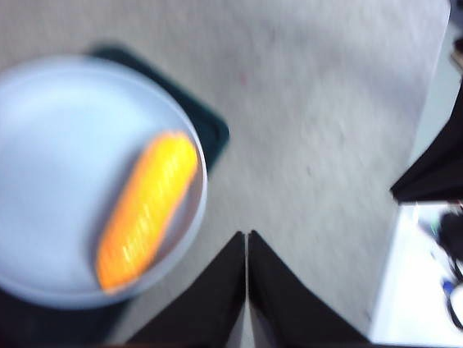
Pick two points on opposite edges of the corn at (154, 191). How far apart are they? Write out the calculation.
Real size ≈ 14.6 cm
Edge pixels: (104, 292), (184, 133)
Apparent size = √((184 - 104)² + (292 - 133)²) = 178 px
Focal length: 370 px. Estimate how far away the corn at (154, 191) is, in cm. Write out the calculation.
Depth = focal length × real size / apparent size = 370 × 14.6 / 178 = 30.3 cm
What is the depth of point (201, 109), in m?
0.41
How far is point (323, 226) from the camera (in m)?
0.42
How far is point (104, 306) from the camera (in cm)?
30.1
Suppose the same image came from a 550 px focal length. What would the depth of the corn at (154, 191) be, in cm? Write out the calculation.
Depth = focal length × real size / apparent size = 550 × 14.6 / 178 = 45.1 cm
